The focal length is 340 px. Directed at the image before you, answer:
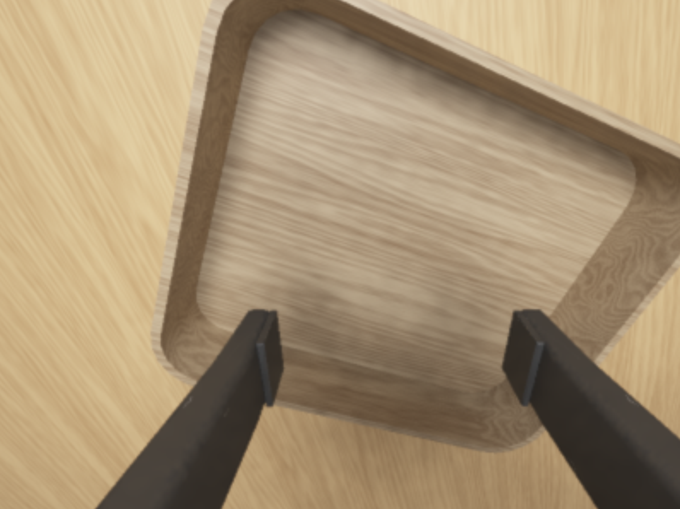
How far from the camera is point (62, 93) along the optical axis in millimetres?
144

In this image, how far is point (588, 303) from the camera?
0.161 metres

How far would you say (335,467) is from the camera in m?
0.244

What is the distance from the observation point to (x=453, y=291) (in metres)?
0.177

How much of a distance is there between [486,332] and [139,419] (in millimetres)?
220

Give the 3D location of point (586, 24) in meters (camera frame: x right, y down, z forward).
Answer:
(0.101, -0.094, 0.126)

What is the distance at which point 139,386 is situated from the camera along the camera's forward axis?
0.697ft

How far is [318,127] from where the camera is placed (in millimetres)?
143

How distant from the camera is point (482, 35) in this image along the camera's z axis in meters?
0.129

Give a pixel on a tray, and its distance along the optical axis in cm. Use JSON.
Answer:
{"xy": [405, 210], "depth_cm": 15.9}

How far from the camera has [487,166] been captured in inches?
5.84

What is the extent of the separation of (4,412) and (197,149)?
0.228m

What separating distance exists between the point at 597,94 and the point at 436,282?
0.112 meters

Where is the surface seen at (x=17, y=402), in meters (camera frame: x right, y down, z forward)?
(-0.190, 0.087, 0.219)

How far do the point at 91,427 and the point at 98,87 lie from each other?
20.4 cm
